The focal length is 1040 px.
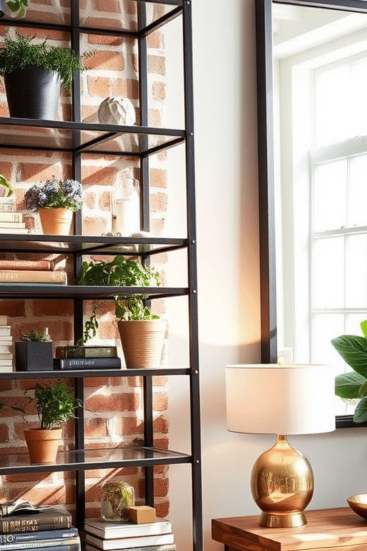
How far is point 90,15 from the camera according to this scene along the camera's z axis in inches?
127

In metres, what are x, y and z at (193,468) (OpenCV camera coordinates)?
(0.03, 0.55, 2.94)

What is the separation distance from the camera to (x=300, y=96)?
3.62m

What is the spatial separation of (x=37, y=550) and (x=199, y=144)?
57.3 inches

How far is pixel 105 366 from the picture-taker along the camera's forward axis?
293cm

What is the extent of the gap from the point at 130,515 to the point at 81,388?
43 centimetres

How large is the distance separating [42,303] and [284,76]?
45.4 inches

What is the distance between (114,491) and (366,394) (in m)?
0.98

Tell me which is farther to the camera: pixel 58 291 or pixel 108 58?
pixel 108 58

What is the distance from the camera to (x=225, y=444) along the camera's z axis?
11.5 feet

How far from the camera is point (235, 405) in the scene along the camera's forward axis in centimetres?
322

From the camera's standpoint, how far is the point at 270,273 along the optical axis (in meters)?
3.53

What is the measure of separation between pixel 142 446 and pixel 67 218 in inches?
31.8

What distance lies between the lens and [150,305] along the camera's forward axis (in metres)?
3.39

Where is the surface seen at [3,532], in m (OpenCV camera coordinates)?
(-0.48, 0.68, 2.76)

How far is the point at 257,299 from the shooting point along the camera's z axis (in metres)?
3.57

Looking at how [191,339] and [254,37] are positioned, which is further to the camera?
[254,37]

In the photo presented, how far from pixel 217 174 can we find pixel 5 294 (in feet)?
2.92

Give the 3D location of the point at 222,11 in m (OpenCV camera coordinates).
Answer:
(0.13, -0.87, 3.57)

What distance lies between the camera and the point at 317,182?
12.0 feet
